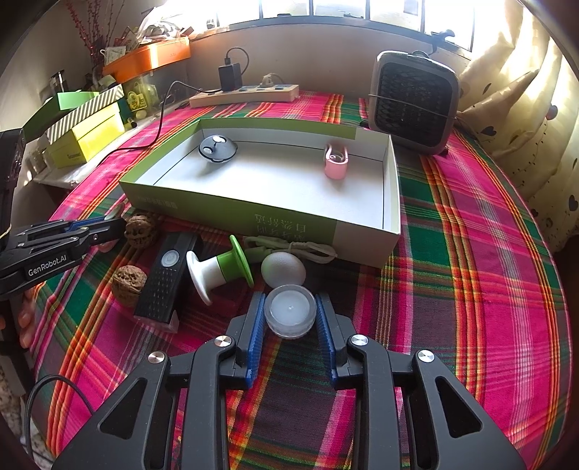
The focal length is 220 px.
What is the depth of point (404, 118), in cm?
22.0
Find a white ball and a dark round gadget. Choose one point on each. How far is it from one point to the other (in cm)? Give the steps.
White ball: pixel (282, 268), depth: about 11.9 cm
Dark round gadget: pixel (218, 149), depth: about 22.0 cm
Gap in the image plane: about 13.7 cm
Depth gap = 22.0 - 11.9 = 10.1 cm
Total distance = sqrt(gap in the image plane^2 + depth gap^2) = sqrt(13.7^2 + 10.1^2) = 17.0 cm
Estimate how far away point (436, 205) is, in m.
0.180
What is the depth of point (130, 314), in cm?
12.2
